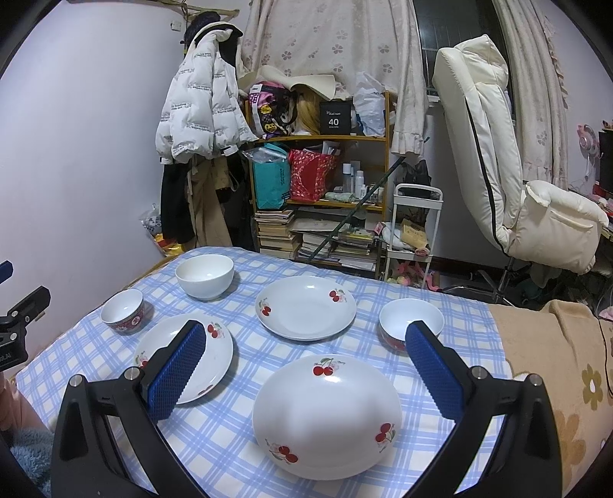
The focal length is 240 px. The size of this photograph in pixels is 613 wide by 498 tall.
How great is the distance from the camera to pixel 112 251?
99.5cm

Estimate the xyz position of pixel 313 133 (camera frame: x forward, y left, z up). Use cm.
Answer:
(104.5, -3.8, 58.9)

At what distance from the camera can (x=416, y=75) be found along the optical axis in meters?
0.729

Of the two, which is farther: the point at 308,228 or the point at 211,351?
the point at 308,228

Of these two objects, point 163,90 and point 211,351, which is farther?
point 163,90

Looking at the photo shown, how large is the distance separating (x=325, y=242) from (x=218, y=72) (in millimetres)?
1018

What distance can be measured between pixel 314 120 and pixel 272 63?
568 millimetres

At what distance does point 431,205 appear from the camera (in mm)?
786

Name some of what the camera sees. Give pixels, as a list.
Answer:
- tan blanket (556, 345)
- cream recliner chair (498, 153)

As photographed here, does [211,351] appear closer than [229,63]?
Yes

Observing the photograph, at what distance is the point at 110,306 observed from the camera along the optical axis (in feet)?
1.252

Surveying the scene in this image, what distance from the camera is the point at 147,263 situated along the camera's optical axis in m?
1.233

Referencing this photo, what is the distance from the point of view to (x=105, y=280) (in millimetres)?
972

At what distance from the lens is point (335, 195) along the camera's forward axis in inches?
44.34

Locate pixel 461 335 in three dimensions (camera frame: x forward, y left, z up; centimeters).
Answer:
(35.1, -28.9, -15.2)

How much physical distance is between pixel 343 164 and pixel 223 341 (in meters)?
0.982

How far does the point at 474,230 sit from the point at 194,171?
5.222ft

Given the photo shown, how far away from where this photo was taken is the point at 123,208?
40.14 inches
